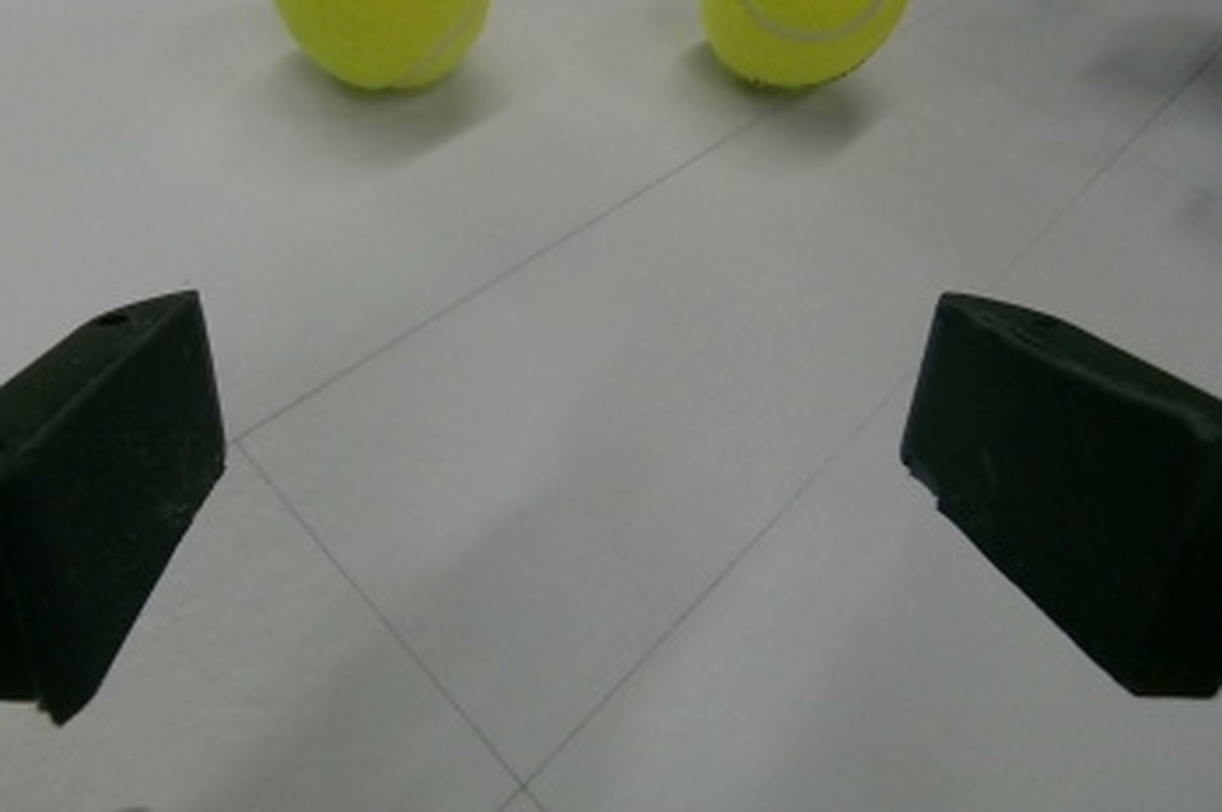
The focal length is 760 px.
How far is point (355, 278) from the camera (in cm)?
19.7
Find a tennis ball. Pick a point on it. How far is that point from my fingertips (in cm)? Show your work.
Where the fingertips would meet: at (547, 359), depth ~ 10.8 cm
Tennis ball: at (383, 26), depth ~ 20.7 cm
Ahead = object depth - fingertip depth = 20.7 - 10.8 = 9.9 cm
Right of the fingertips ~ -4.0 cm
Down from the fingertips ~ -9.6 cm
Total distance = sqrt(ahead**2 + right**2 + down**2) = sqrt(9.9**2 + (-4.0)**2 + (-9.6)**2) = 14.4 cm
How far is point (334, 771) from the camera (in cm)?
13.0
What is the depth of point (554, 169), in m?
0.231
